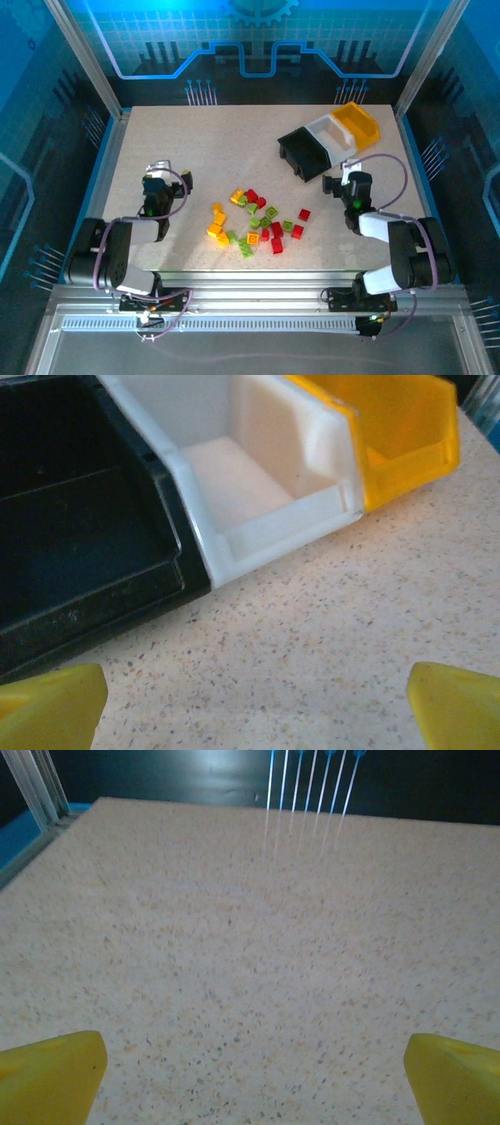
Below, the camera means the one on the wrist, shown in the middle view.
Question: My fingers need to get to the yellow-orange bin at x=406, y=438. Left or right, up or down, forward or back, by how much each (mm)?
Answer: Right 143 mm, up 53 mm, forward 239 mm

Question: how about the white bin at x=258, y=523, up or down from the gripper's centerline in the gripper cam?
Answer: Up

Question: you're the gripper. is the black bin at x=85, y=530 less than 500 mm from your fingertips? Write 1 for yes and 0 for no.
Answer: 1

Question: What is the distance between the camera and the white bin at x=258, y=523 (mm)?
Answer: 176 mm

